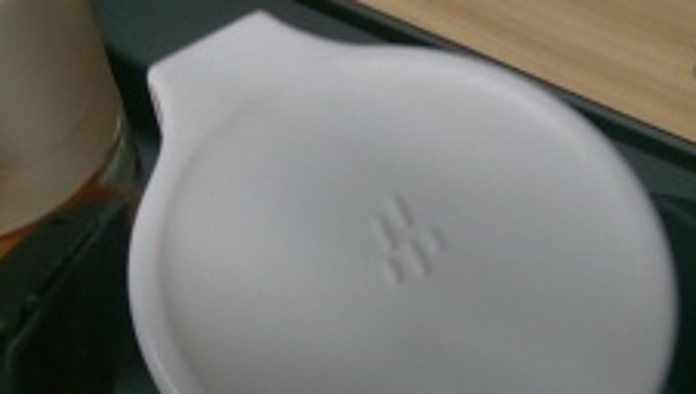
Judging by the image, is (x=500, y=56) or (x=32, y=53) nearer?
(x=32, y=53)

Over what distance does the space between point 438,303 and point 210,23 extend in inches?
9.05

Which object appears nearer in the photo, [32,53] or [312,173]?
[312,173]

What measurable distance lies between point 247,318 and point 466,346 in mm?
23

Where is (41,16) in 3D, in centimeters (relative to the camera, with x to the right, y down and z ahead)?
(-4.9, -2.9, 10.3)

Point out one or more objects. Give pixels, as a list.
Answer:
- white-lidded glass spice jar [404, 309]

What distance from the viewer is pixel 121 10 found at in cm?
27.5

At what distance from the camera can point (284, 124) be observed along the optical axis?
0.272ft

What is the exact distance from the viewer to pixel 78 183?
13.1 cm

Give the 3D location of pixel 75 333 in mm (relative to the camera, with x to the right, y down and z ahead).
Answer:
(-32, 16, 76)

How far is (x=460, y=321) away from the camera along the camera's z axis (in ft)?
0.233

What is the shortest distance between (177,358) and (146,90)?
0.666 feet

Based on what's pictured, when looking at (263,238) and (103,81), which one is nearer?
(263,238)

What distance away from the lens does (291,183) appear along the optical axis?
0.258ft

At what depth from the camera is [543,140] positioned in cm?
8.4

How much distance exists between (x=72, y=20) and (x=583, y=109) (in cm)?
19.5

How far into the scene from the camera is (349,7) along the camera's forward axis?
0.905 ft

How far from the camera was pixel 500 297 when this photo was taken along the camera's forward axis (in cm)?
7.3
